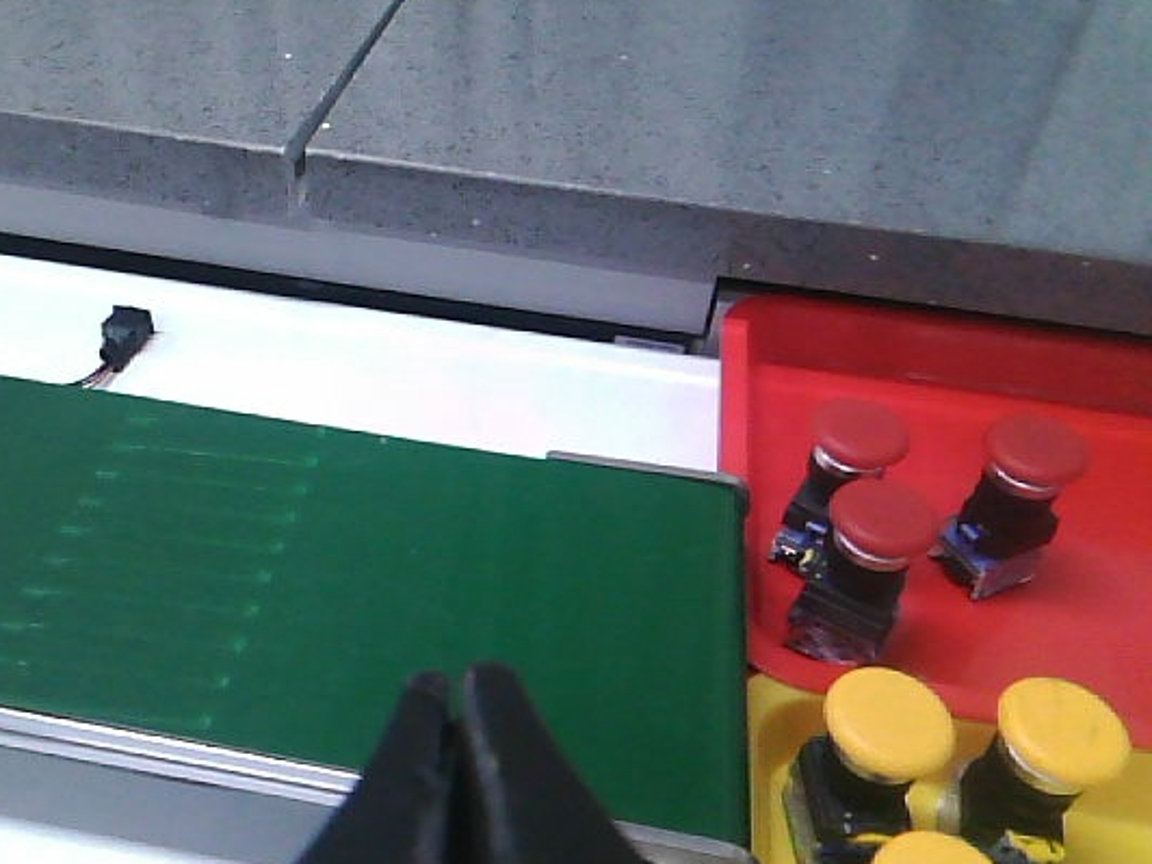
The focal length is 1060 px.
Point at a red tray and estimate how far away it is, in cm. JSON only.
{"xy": [951, 373], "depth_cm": 55.9}
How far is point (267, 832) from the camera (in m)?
0.376
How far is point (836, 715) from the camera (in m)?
0.329
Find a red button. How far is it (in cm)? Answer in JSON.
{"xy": [860, 434], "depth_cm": 42.1}
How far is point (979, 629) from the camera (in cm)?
44.6
